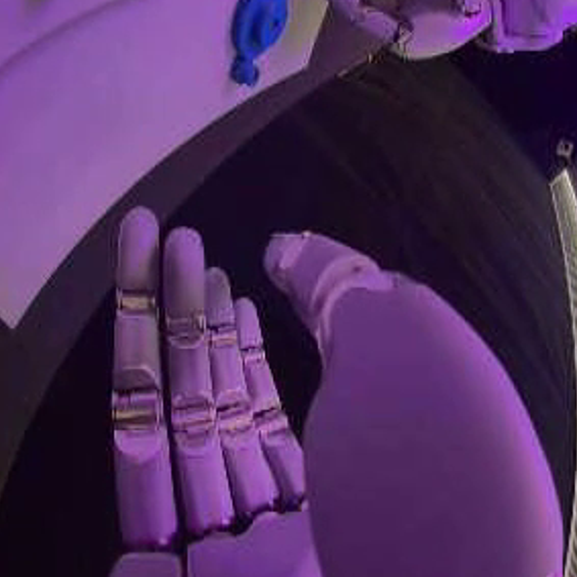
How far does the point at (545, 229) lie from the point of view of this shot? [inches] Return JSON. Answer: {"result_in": 63.3}
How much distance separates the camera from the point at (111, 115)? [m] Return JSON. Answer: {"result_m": 0.142}
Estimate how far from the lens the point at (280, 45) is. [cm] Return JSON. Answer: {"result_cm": 25.9}
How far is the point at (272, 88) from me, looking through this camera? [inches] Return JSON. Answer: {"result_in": 13.2}
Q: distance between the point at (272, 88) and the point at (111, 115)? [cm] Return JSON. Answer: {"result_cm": 24.3}
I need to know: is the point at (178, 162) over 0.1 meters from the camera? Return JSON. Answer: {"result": true}
